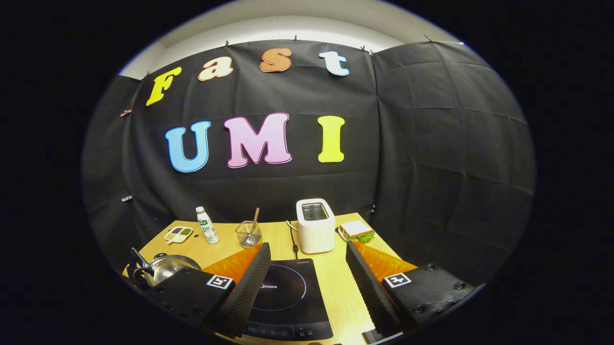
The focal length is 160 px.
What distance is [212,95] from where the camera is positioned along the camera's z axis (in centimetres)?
67.3

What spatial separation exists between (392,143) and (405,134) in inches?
4.72

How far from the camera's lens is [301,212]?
1.803ft

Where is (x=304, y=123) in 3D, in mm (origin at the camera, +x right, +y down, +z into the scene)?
(-19, -346, 828)

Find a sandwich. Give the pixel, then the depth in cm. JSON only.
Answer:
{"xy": [357, 231], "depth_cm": 53.6}

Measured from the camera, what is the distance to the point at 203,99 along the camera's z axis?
2.174ft

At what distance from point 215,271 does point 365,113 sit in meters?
1.086

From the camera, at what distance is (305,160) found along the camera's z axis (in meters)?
0.871

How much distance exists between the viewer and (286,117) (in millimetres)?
802

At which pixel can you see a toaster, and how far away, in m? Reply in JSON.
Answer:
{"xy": [315, 224], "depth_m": 0.461}

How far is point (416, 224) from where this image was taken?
2.328ft

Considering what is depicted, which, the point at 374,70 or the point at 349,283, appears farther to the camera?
the point at 374,70

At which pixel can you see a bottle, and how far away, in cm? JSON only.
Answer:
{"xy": [206, 224], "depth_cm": 52.2}

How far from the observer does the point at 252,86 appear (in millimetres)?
719

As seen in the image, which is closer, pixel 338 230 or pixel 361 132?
pixel 338 230

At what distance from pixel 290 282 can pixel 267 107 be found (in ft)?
2.989

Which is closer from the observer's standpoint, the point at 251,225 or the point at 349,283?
the point at 349,283

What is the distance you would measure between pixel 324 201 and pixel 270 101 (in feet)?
2.255

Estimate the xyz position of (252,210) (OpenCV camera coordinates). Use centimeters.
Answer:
(-34.0, 23.5, 87.4)

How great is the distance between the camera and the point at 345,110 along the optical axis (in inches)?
33.83
